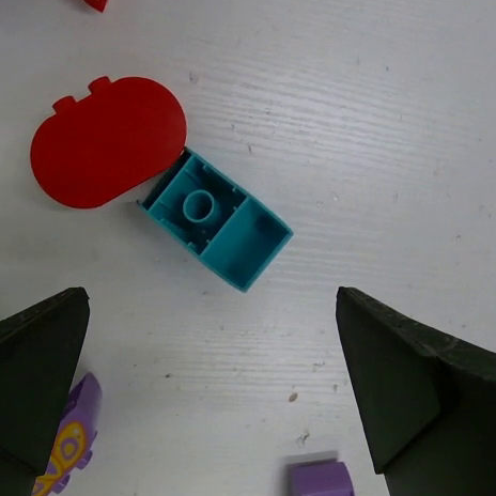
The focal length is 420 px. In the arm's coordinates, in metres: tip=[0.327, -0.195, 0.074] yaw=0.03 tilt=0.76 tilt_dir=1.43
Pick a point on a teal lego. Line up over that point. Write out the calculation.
Teal lego: at (214, 217)
Spot straight below the gripper: (194, 266)
Gap right in the image ~ 0.005 m
Gap up in the image ~ 0.027 m
Image right, in the arm's axes = (cos(yaw), sin(yaw)) = (cos(0.03), sin(0.03)) = (1.000, 0.030)
Image up, in the arm's axes = (-sin(yaw), cos(yaw)) = (-0.030, 1.000)
Move = gap right * image right + gap up * image up = 0.005 * (1.000, 0.030) + 0.027 * (-0.030, 1.000) = (0.004, 0.027) m
Goal = tip + move = (0.327, -0.195) + (0.004, 0.027) = (0.331, -0.168) m
Distance to move = sqrt(0.004**2 + 0.027**2) = 0.027 m
Already lined up (within 0.02 m)? 0.027 >= 0.02, so no
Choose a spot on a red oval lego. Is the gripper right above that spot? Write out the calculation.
Red oval lego: at (107, 142)
Spot straight below the gripper: (194, 266)
Gap right in the image ~ -0.036 m
Gap up in the image ~ 0.056 m
Image right, in the arm's axes = (cos(yaw), sin(yaw)) = (cos(0.03), sin(0.03)) = (1.000, 0.030)
Image up, in the arm's axes = (-sin(yaw), cos(yaw)) = (-0.030, 1.000)
Move = gap right * image right + gap up * image up = -0.036 * (1.000, 0.030) + 0.056 * (-0.030, 1.000) = (-0.038, 0.055) m
Goal = tip + move = (0.327, -0.195) + (-0.038, 0.055) = (0.289, -0.140) m
Distance to move = sqrt((-0.038)**2 + 0.055**2) = 0.067 m
Lined up (within 0.02 m)? 0.067 >= 0.02, so no
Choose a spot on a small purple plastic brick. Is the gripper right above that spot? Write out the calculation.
Small purple plastic brick: at (319, 480)
Spot straight below the gripper: (194, 266)
Gap right in the image ~ 0.066 m
Gap up in the image ~ -0.121 m
Image right, in the arm's axes = (cos(yaw), sin(yaw)) = (cos(0.03), sin(0.03)) = (1.000, 0.030)
Image up, in the arm's axes = (-sin(yaw), cos(yaw)) = (-0.030, 1.000)
Move = gap right * image right + gap up * image up = 0.066 * (1.000, 0.030) + (-0.121) * (-0.030, 1.000) = (0.070, -0.119) m
Goal = tip + move = (0.327, -0.195) + (0.070, -0.119) = (0.397, -0.314) m
Distance to move = sqrt(0.070**2 + (-0.119)**2) = 0.138 m
Lined up (within 0.02 m)? 0.138 >= 0.02, so no
